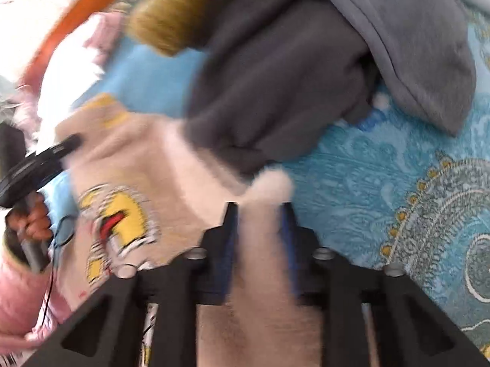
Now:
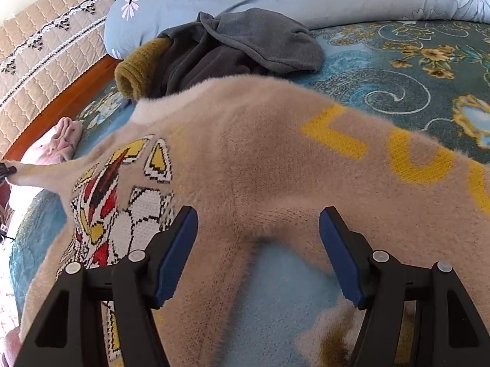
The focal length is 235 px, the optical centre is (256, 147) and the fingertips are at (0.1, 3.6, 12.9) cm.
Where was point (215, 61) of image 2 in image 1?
[305, 43]
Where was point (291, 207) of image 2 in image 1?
out of view
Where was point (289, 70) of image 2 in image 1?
[419, 117]
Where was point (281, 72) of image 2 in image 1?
[405, 111]
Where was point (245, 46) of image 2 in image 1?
[372, 31]
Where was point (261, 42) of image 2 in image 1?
[398, 29]
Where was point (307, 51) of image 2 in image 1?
[461, 96]
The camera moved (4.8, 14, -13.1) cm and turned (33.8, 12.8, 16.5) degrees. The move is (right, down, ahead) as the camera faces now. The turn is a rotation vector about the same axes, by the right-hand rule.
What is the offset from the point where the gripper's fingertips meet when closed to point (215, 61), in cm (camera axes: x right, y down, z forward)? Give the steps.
Same point in image 1: (305, 43)
Lens distortion: large, but it has little effect on this depth
Corrected for the turn = (305, 43) rotated by (-33.8, -12.8, -16.5) degrees = (240, 186)
Parallax in y = 186 - 61 = 125 px
Pixels from centre = 186 - 147 = 39 px
Depth = (focal length · move down - pixels from centre · move ahead) / parallax = (235 · 14 - 39 · (-13.1)) / 125 = (3290 - (-510.9)) / 125 = 3800.9 / 125 = 30.4 cm
Right of the camera ≈ -5.5 cm
Down from the camera ≈ -11.9 cm
From the fingertips = (right, down, depth) - fingertips = (-5.5, -11.9, 30.4) - (0.1, 3.6, 12.9) = (-5.6, -15.5, 17.5) cm
Between the fingers? no
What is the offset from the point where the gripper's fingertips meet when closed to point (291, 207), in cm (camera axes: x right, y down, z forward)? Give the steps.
Same point in image 1: out of view, so can't triangulate
Depth ≈ 14.3 cm
Right of the camera ≈ 2.2 cm
Down from the camera ≈ 3.8 cm
From the fingertips = (right, down, depth) - fingertips = (2.2, 3.8, 14.3) - (0.1, 3.6, 12.9) = (2.1, 0.2, 1.4) cm
Between the fingers? maybe
